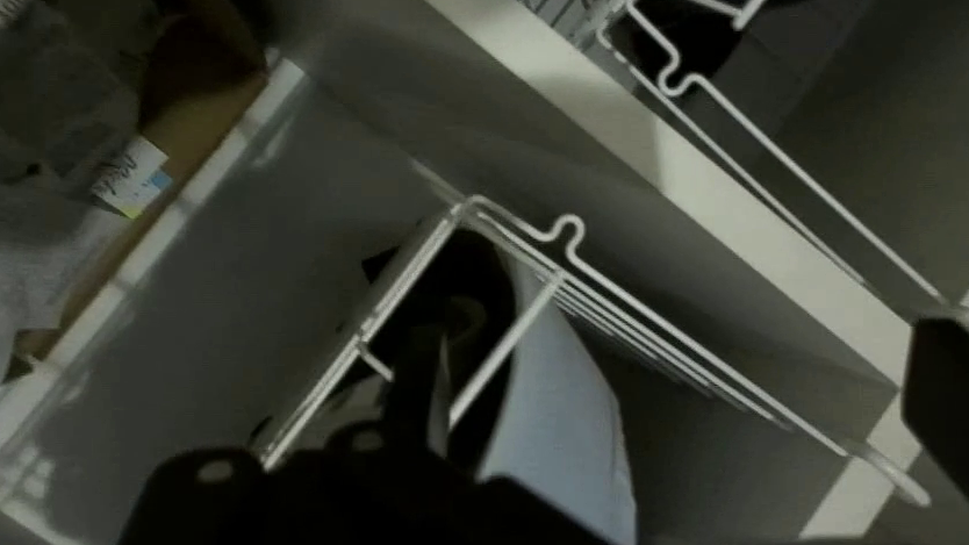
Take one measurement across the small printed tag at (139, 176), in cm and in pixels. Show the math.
Physical span: about 4.4 cm
Opposite edges: (111, 207), (162, 151)
Span in the image = sqrt((162 - 111)^2 + (207 - 151)^2) = 76 px
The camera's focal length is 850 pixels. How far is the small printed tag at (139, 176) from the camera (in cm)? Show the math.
Depth = focal length * physical span / span in the image = 850 * 4.4 / 76 = 49.2 cm
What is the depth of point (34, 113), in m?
0.37
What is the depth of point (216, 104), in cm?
52.3
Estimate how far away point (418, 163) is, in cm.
55.6
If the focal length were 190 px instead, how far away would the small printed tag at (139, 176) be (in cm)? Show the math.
Depth = focal length * physical span / span in the image = 190 * 4.4 / 76 = 11.0 cm
